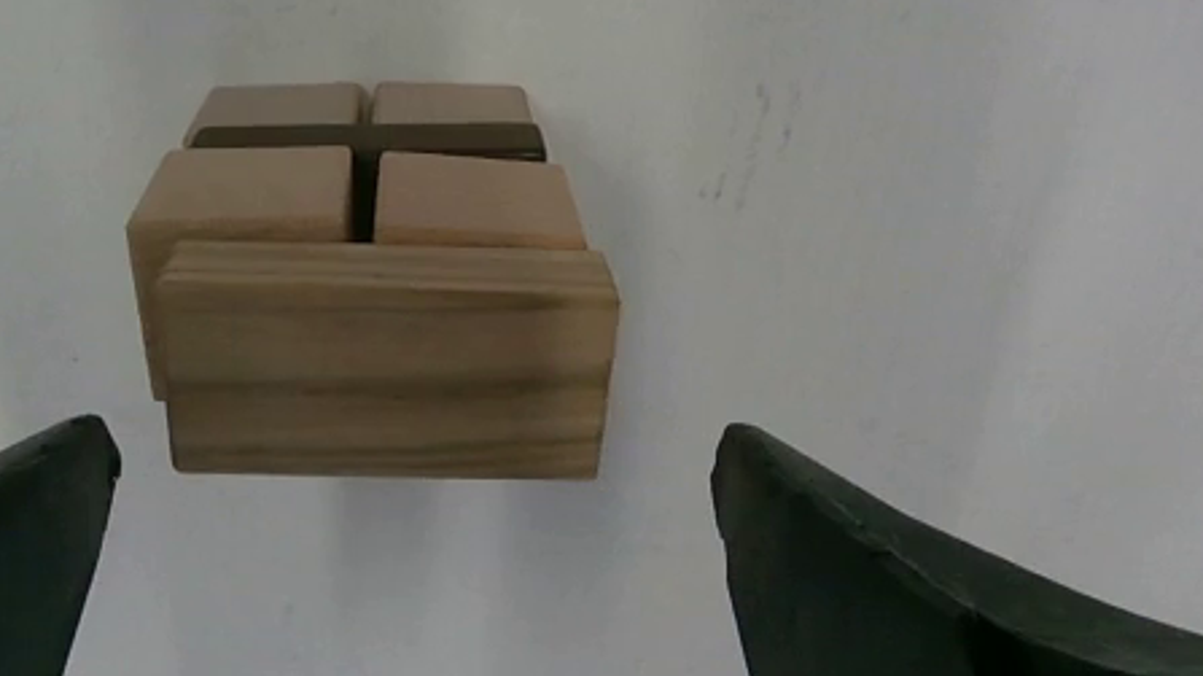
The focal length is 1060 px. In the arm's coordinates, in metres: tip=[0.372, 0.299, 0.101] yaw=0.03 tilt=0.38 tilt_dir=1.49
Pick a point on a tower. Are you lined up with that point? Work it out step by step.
Tower: at (372, 316)
Where the gripper would land: (408, 440)
Gap right in the image ≈ -0.004 m
Gap up in the image ≈ 0.022 m
Image right, in the arm's axes = (cos(yaw), sin(yaw)) = (cos(0.03), sin(0.03)) = (1.000, 0.030)
Image up, in the arm's axes = (-sin(yaw), cos(yaw)) = (-0.030, 1.000)
Move = gap right × image right + gap up × image up = -0.004 × (1.000, 0.030) + 0.022 × (-0.030, 1.000) = (-0.005, 0.022) m
New position = tip + move = (0.372, 0.299) + (-0.005, 0.022) = (0.367, 0.321) m
Length of the move = √((-0.005)² + 0.022²) = 0.023 m
Lined up (within 0.02 m)? 0.023 ≥ 0.02, so no
